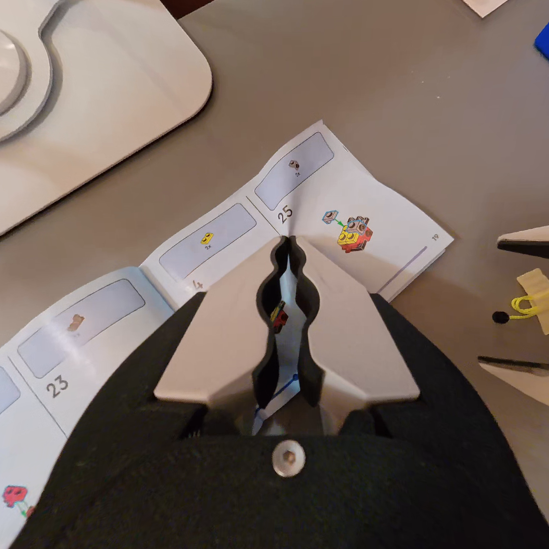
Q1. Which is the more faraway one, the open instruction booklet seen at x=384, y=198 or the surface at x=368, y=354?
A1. the open instruction booklet seen at x=384, y=198

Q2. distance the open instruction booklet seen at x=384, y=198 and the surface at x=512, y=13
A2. 16.2 cm

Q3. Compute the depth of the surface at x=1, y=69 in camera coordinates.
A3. 15.7 cm

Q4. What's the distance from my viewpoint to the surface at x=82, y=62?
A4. 16.7 cm

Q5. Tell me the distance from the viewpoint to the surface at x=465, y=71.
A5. 16.5 cm

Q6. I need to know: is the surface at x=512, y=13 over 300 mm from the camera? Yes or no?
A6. no

